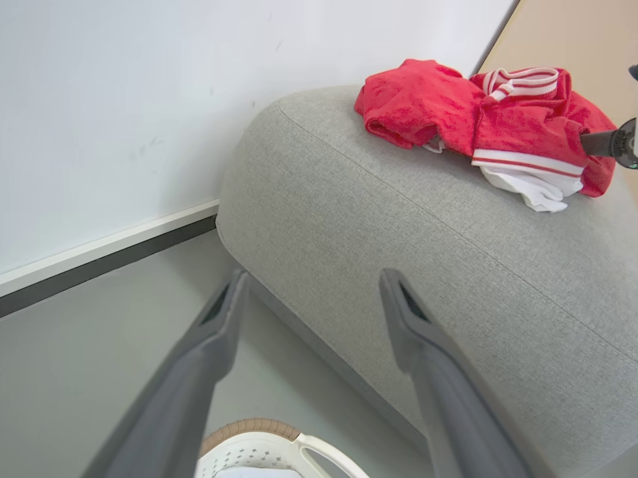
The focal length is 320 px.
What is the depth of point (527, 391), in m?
0.294
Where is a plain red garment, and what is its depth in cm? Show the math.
Pixel: (416, 101)
Opposite edges: (360, 91), (474, 117)
Size in pixels = sqrt((474 - 360)**2 + (117 - 91)**2) = 117 px
Physical size ~ 12.9 cm
Distance from the camera = focal length * physical size / size in pixels = 320 * 12.9 / 117 = 35.3 cm
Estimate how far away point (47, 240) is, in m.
0.419
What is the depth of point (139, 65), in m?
0.371
